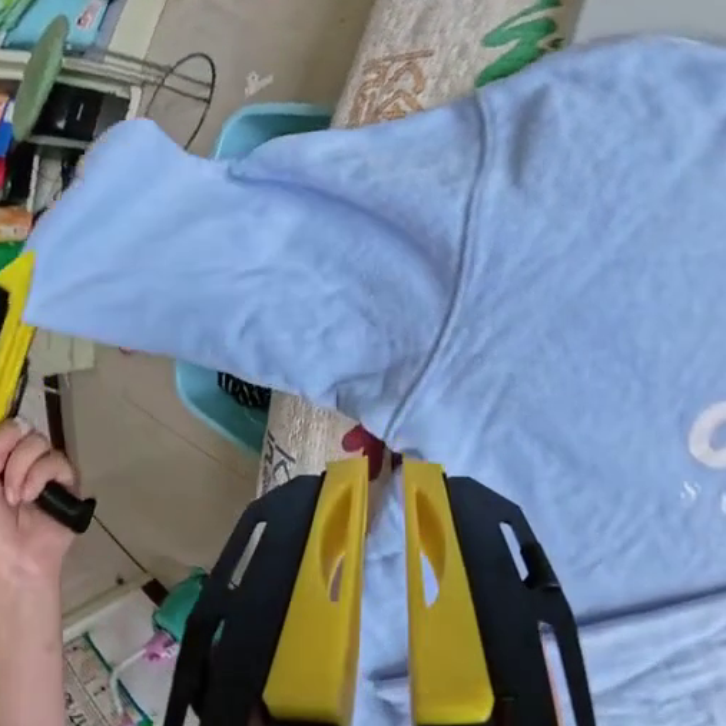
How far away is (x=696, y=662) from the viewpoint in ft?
0.562

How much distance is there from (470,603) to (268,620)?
40 millimetres

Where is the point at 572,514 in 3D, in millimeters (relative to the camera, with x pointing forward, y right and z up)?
(228, 139, -93)

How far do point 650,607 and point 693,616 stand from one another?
0.035 meters

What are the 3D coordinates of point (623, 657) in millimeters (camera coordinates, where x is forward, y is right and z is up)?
(199, 196, -202)

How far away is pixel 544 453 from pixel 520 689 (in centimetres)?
20.9

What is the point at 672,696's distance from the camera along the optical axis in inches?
6.86

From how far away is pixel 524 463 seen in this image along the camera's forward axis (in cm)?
24.1

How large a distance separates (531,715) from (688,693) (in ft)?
1.031

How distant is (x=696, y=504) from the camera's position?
194 mm

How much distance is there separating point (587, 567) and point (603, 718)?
145 millimetres

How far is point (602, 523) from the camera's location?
0.220m

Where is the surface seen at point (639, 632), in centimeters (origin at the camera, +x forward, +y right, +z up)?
(19.7, 20.1, -17.7)

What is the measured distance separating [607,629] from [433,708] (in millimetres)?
265

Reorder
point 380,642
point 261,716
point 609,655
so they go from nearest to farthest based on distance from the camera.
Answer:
point 261,716 < point 609,655 < point 380,642

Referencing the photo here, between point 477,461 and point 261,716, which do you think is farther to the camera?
point 477,461

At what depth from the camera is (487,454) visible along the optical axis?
249mm

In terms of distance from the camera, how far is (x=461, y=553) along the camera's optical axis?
0.256ft

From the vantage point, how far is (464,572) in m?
0.073

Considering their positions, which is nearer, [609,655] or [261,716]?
[261,716]

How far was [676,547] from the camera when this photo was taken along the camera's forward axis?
0.644 ft

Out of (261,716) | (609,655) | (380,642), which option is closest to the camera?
(261,716)
